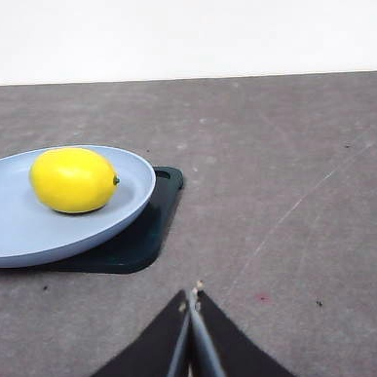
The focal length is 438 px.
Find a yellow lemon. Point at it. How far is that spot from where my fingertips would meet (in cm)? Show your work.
Where the fingertips would meet: at (190, 301), depth ≈ 13.4 cm
Yellow lemon: at (73, 179), depth ≈ 36.0 cm
Ahead = object depth - fingertip depth = 36.0 - 13.4 = 22.6 cm
Right of the fingertips ≈ -9.6 cm
Down from the fingertips ≈ -5.6 cm
Total distance = √(ahead² + right² + down²) = √(22.6² + (-9.6)² + (-5.6)²) = 25.2 cm
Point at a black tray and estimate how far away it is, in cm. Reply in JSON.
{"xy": [144, 240], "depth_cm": 36.1}
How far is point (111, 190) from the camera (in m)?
0.38
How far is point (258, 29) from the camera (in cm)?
70.8
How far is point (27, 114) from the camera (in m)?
0.67
